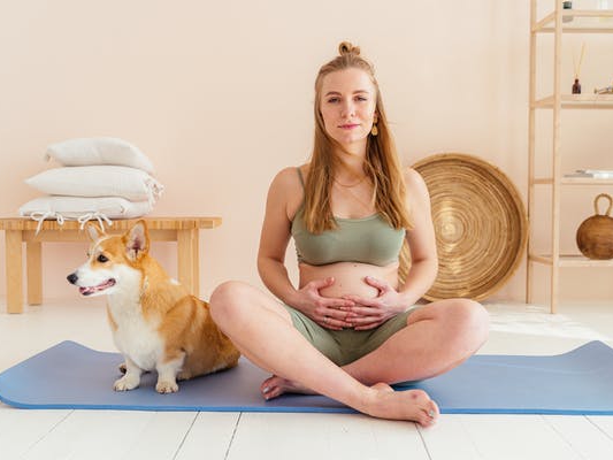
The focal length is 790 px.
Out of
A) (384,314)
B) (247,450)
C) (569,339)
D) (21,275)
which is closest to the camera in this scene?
(247,450)

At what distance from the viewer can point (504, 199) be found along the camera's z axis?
10.9 feet

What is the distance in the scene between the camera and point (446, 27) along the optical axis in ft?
11.0

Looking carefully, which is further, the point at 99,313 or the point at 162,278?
the point at 99,313

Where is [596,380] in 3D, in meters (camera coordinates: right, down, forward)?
(0.69, 0.36, 1.87)

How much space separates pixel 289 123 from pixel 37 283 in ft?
4.10

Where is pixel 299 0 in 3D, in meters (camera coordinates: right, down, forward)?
(-0.03, -0.97, 3.36)

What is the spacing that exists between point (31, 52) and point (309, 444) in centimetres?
258

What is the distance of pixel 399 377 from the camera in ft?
5.61

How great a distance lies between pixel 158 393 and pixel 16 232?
62.5 inches

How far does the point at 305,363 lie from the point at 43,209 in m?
1.79

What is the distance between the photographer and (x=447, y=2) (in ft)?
11.0

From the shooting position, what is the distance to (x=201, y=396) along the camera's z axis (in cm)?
174

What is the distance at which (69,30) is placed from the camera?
3.40 m

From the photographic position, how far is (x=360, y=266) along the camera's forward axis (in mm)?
1849

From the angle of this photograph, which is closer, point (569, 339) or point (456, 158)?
point (569, 339)

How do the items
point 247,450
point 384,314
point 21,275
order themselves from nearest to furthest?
point 247,450
point 384,314
point 21,275

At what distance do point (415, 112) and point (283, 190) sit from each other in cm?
159

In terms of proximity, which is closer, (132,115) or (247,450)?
(247,450)

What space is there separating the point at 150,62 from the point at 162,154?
395 mm

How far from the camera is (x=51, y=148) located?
3.09 metres

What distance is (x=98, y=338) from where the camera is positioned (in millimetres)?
2538

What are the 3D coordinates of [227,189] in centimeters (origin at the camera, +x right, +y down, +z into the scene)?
(-34, -18, 342)
